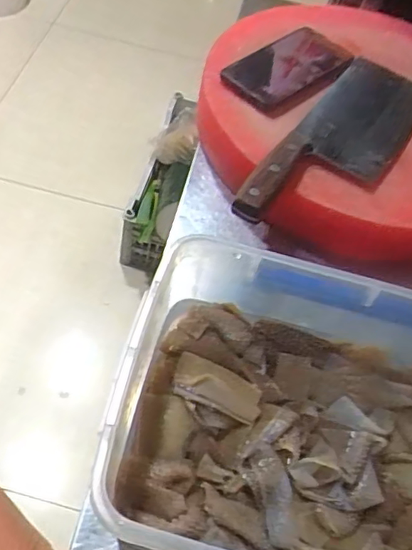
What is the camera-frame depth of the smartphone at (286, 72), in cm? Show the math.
Edge pixels: (241, 98), (337, 44)
True span across the line of sight ≈ 12.3 cm
Span in the image = √((337 - 241)² + (98 - 44)²) = 110 px
Focal length ≈ 560 px
Depth = focal length × true span / span in the image = 560 × 12.3 / 110 = 62.6 cm
